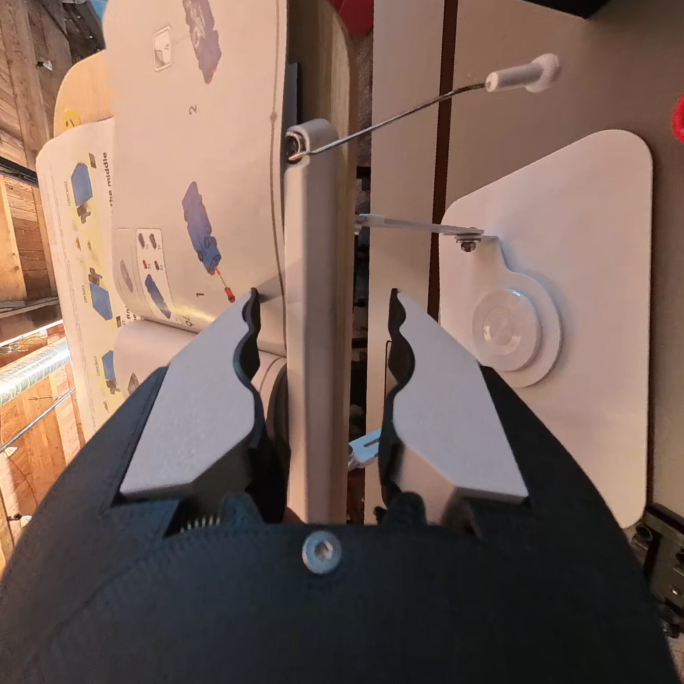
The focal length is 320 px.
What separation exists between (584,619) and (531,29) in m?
0.309

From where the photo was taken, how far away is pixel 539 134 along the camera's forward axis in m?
0.215

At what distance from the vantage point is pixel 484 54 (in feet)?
0.814

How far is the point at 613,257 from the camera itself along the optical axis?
181 millimetres

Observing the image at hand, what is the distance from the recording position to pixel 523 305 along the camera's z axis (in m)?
0.227

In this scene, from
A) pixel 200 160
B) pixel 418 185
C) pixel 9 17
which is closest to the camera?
pixel 200 160

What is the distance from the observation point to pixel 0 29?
3.392 metres

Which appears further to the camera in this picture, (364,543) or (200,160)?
(200,160)

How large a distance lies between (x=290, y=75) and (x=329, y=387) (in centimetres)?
13.0

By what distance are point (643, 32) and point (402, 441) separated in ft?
0.776

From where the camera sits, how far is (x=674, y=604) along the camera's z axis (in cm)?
17.2

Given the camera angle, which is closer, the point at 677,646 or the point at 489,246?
the point at 677,646

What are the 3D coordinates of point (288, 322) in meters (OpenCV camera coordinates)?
(-0.024, -0.009, 0.140)

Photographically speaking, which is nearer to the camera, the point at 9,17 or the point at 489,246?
the point at 489,246

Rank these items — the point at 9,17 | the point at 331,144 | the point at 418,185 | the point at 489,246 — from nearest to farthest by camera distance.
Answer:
the point at 331,144, the point at 489,246, the point at 418,185, the point at 9,17

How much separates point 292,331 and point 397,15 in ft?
1.422

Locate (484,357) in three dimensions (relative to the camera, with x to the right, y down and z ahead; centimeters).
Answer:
(11.3, 1.1, 26.6)

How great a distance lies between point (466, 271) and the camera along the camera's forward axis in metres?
0.284

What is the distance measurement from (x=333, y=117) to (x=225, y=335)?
3.90 inches

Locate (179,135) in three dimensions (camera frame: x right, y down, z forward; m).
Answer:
(-0.076, -0.097, 0.143)

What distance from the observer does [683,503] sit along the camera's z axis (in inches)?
6.66

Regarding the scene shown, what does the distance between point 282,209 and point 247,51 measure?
2.42 inches

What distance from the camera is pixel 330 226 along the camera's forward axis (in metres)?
0.134
